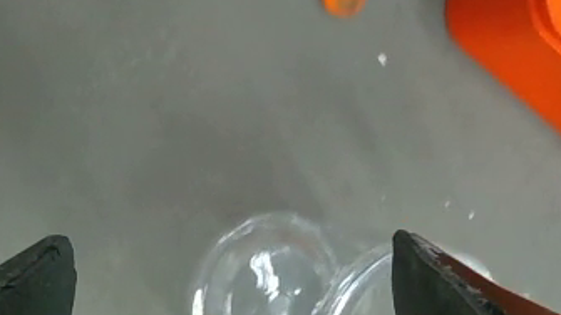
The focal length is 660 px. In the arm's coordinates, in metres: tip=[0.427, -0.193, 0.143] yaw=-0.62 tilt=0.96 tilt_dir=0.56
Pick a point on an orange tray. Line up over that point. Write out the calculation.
Orange tray: at (516, 14)
Where the gripper would land: (85, 214)
Offset right in the picture ≈ 0.196 m
Offset up in the picture ≈ 0.090 m
Picture right, in the arm's axes = (cos(yaw), sin(yaw)) = (cos(-0.62), sin(-0.62)) = (0.814, -0.581)
Picture up, in the arm's axes = (-sin(yaw), cos(yaw)) = (0.581, 0.814)
Move = offset right × picture right + offset up × picture up = 0.196 × (0.814, -0.581) + 0.090 × (0.581, 0.814) = (0.212, -0.041) m
New position = tip + move = (0.427, -0.193) + (0.212, -0.041) = (0.639, -0.234) m
Distance to move = √(0.212² + (-0.041)²) = 0.216 m
Lined up to begin with (within 0.02 m)? 0.216 ≥ 0.02, so no
